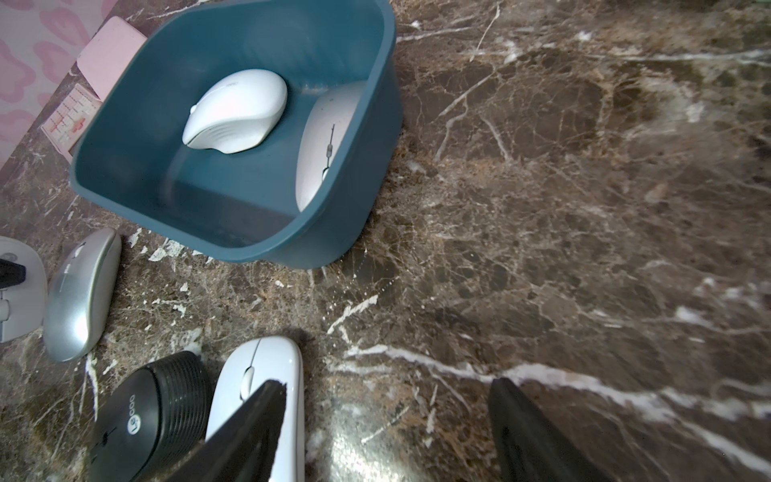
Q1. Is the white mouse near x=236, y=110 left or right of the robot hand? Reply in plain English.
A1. Measured against the claw, the white mouse near x=236, y=110 lies left.

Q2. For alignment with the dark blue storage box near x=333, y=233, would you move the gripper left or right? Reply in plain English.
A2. Measured against the claw, the dark blue storage box near x=333, y=233 lies left.

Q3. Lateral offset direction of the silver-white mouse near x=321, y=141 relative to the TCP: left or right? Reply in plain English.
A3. To bring the tool in line with the silver-white mouse near x=321, y=141, nudge it left.

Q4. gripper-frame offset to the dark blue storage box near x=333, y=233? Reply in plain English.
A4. In the end effector's frame, the offset from the fingertips to the dark blue storage box near x=333, y=233 is 2.8 cm to the left, 2.6 cm up and 7.0 cm forward.

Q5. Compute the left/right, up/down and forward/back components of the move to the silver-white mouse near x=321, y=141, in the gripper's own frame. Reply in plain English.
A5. In the end effector's own frame, reaching the silver-white mouse near x=321, y=141 takes a move of 4.2 cm to the left, 6.3 cm up and 12.7 cm forward.

